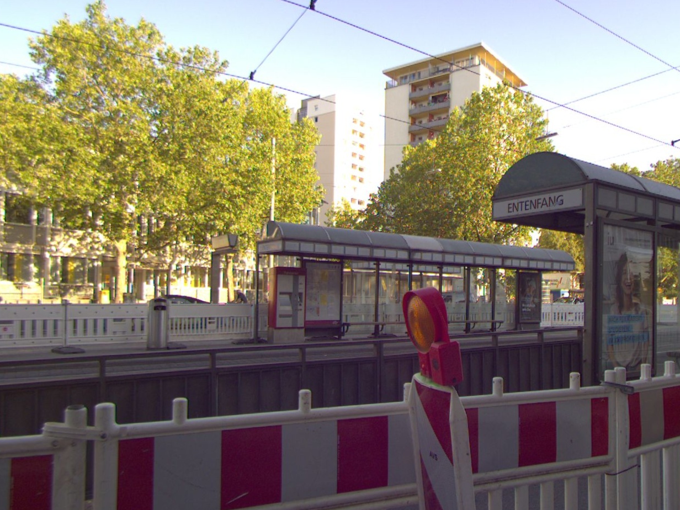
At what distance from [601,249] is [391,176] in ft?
166

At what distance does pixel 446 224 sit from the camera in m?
49.7

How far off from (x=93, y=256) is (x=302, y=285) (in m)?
32.0

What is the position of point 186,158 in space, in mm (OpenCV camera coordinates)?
(-9911, -6014, 37106)

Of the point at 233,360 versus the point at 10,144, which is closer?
the point at 233,360

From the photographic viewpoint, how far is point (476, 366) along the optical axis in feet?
16.9

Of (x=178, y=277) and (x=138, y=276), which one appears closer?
(x=138, y=276)

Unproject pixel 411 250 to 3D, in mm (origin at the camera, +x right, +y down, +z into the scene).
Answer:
(2096, -130, 15660)

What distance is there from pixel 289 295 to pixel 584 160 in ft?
30.6

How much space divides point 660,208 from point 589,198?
1.63 metres

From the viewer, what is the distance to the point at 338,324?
16.4 metres

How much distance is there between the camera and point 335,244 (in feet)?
47.0

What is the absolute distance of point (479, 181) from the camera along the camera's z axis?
139 feet

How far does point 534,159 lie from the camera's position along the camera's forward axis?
6.89 meters

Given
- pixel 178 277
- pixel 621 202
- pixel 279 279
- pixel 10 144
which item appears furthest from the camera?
pixel 178 277

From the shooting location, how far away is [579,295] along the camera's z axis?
6.13 meters

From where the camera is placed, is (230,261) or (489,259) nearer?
(489,259)

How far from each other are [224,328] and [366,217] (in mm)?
40067

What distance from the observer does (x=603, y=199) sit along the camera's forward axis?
20.7ft

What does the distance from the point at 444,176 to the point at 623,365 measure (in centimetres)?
4715

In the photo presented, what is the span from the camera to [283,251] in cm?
1528

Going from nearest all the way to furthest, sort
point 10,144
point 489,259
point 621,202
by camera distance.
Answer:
point 621,202, point 489,259, point 10,144

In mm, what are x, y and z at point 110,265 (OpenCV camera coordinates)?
(-16583, 780, 41375)
